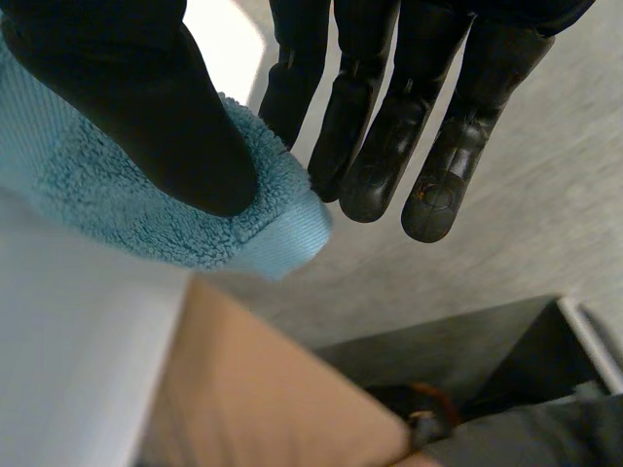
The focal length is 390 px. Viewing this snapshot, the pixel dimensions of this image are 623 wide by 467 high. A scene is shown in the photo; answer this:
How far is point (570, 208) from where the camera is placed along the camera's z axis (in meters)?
0.811

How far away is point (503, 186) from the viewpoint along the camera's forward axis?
0.790 m

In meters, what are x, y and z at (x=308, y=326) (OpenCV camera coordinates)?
(0.000, 0.290, 1.159)

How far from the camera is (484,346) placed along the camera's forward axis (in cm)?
114.7

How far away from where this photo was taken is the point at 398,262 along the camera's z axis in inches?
37.80

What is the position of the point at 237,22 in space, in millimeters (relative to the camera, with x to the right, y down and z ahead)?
(-102, -298, 547)

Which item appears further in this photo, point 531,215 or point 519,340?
point 519,340

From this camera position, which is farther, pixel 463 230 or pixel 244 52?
pixel 463 230

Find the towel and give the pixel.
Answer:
[127,214]

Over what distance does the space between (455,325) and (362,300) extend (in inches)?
11.28

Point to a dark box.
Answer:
(506,360)

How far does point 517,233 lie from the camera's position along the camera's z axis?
0.868 metres

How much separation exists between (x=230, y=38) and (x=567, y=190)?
0.718 metres

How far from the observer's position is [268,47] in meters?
0.632

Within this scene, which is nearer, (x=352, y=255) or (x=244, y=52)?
(x=244, y=52)

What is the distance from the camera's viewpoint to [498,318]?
41.85 inches

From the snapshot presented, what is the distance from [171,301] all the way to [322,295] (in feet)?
2.796

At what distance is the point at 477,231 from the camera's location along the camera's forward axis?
0.871 meters

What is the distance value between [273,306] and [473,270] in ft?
1.808
